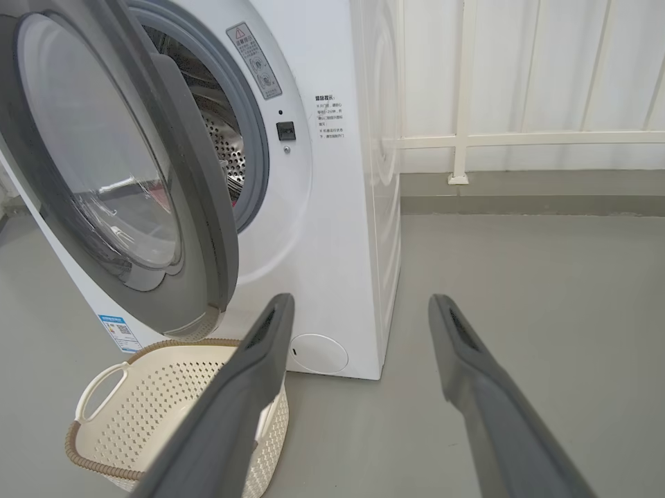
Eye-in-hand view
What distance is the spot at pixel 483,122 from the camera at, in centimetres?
125.5 cm
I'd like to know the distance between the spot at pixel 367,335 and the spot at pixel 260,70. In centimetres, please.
41.2 cm
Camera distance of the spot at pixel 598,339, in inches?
25.8 in
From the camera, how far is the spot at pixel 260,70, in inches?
16.5 in
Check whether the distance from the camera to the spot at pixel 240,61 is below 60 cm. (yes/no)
Yes
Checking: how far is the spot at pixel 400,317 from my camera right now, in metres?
0.800 m
